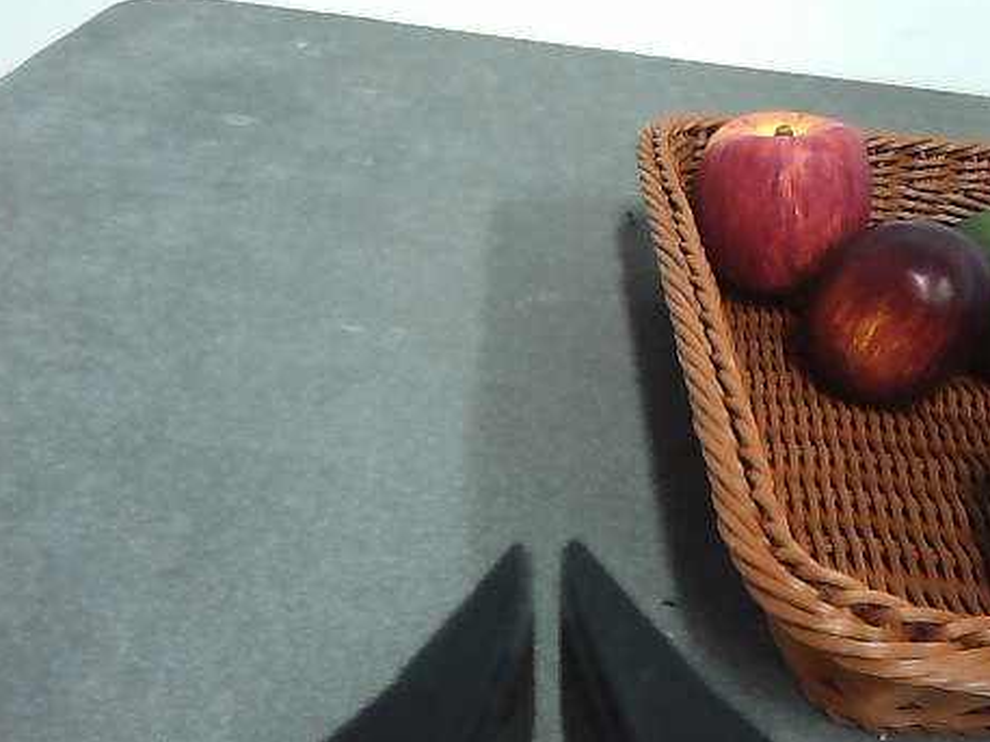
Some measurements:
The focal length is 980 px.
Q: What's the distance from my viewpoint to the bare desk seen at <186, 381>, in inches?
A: It's 13.0 in away.
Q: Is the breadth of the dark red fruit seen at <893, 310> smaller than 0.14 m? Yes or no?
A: yes
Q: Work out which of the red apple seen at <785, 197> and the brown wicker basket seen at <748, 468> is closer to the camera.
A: Should be the brown wicker basket.
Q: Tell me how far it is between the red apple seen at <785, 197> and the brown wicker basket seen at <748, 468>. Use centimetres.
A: Around 16.0 cm, point to point.
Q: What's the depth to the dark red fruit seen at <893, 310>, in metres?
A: Close to 0.322 m.
